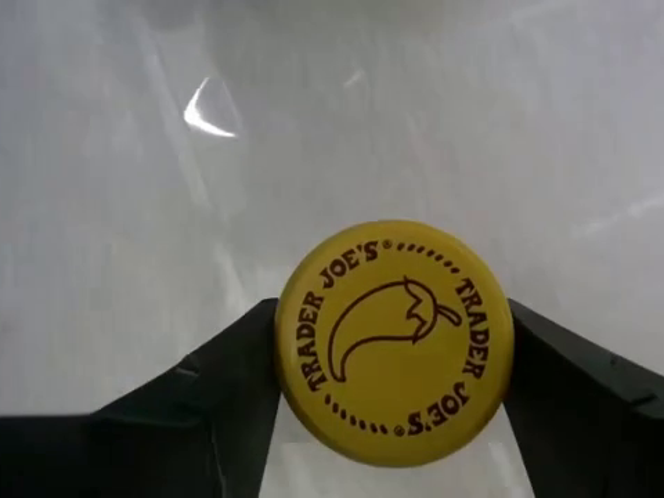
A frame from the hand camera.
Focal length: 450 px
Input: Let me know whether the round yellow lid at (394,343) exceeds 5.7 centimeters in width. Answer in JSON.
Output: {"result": false}
